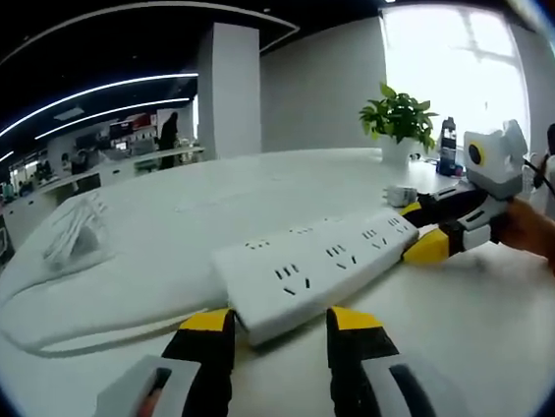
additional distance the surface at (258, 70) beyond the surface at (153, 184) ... 1.92 meters
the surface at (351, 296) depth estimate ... 0.14 meters
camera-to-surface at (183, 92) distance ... 4.14 meters
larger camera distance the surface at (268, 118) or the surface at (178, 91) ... the surface at (178, 91)
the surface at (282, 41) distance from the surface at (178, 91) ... 2.82 meters
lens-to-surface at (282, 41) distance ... 2.74 meters
